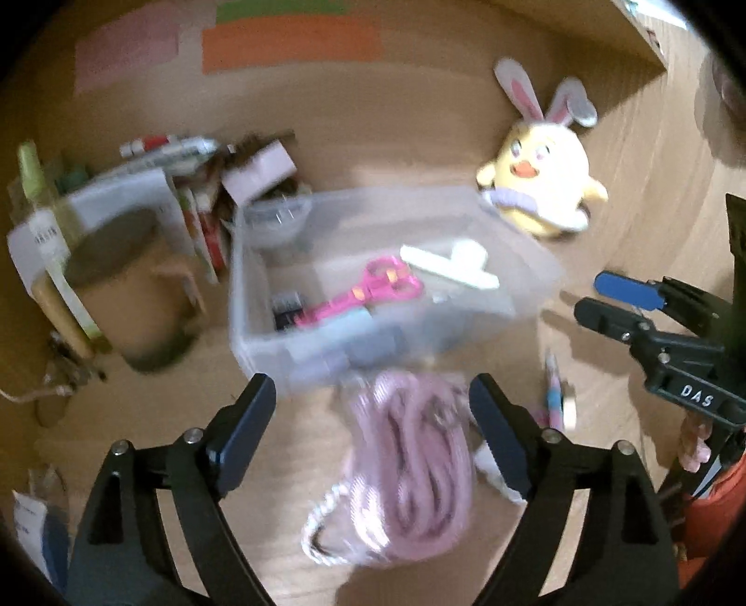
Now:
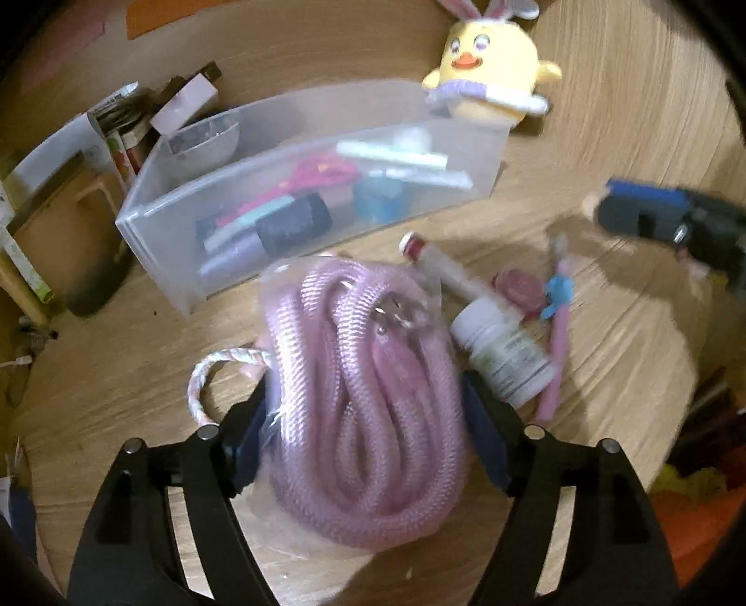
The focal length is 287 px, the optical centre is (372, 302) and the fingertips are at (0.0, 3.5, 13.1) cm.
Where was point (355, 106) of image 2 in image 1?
[421, 208]
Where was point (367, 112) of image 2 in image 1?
[429, 215]
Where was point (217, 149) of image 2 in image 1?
[291, 229]
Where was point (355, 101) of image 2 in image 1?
[420, 202]
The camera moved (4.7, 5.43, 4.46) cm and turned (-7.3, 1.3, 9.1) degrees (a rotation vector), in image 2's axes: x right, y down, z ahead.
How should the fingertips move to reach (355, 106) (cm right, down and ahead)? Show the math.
Match in image 1: (421, 208)
Lens distortion: too large to triangulate
Estimated depth: about 24.6 cm
Right of the camera: about -1.7 cm
Down from the camera: about -20.3 cm
Offset = (right, down, depth) - fingertips = (-1.7, -20.3, 24.6) - (0.0, 3.5, 13.1) = (-1.7, -23.8, 11.5) cm
Would closing now pinch that exact spot? no
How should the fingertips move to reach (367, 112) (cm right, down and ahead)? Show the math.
Match in image 1: (429, 215)
Lens distortion: too large to triangulate
Estimated depth: about 25.6 cm
Right of the camera: about -0.6 cm
Down from the camera: about -20.2 cm
Offset = (right, down, depth) - fingertips = (-0.6, -20.2, 25.6) - (0.0, 3.5, 13.1) = (-0.6, -23.7, 12.5) cm
Would closing now pinch that exact spot? no
